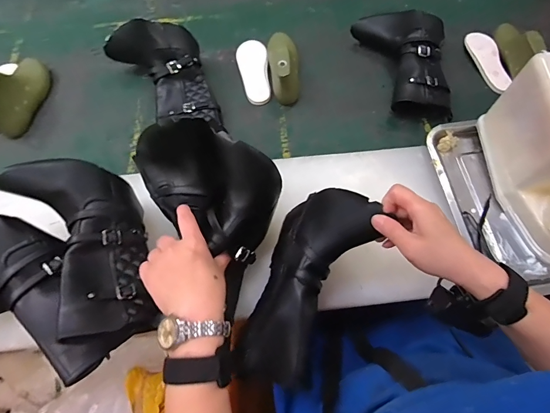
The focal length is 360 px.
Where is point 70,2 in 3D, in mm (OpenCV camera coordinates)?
(-480, -484, 890)

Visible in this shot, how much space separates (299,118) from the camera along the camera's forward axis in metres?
0.670

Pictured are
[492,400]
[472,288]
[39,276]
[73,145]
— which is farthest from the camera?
[73,145]

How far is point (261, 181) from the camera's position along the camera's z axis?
44.3 cm

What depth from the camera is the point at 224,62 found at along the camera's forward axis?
745mm

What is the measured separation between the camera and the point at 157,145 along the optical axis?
1.570 feet

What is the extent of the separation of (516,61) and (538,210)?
38.8 centimetres

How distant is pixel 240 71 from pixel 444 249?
56.2 cm

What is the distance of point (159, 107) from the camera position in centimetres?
68.2

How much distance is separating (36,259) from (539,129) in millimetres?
652

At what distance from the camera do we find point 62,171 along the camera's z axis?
18.94 inches

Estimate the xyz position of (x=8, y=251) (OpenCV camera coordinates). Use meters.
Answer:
(-0.320, 0.054, 0.476)

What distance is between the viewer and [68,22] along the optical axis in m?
0.859

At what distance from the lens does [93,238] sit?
0.467 m

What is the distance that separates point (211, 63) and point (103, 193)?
1.281 ft

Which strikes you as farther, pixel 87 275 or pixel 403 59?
pixel 403 59

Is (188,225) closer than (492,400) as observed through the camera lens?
No

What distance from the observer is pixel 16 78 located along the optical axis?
704mm

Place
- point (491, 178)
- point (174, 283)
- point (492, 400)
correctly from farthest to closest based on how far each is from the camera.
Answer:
point (491, 178), point (174, 283), point (492, 400)

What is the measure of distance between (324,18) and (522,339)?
723mm

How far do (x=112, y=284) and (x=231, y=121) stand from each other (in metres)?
0.361

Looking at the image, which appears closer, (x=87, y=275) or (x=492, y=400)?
(x=492, y=400)

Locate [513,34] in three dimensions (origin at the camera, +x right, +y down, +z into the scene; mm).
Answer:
(488, -352, 665)
